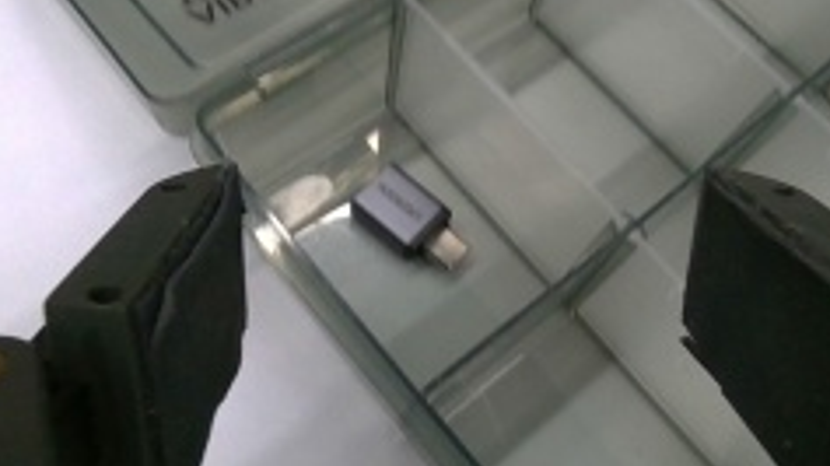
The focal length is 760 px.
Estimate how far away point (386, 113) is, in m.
0.186
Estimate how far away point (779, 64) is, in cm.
20.5
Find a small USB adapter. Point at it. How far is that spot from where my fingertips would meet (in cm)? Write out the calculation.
Where the fingertips would meet: pixel (489, 264), depth: about 11.2 cm
Small USB adapter: pixel (400, 211), depth: about 16.8 cm
Ahead = object depth - fingertip depth = 16.8 - 11.2 = 5.6 cm
Right of the fingertips: about -1.4 cm
Down from the fingertips: about -0.8 cm
Straight-line distance = sqrt(ahead^2 + right^2 + down^2) = sqrt(5.6^2 + (-1.4)^2 + (-0.8)^2) = 5.8 cm
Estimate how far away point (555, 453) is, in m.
0.157
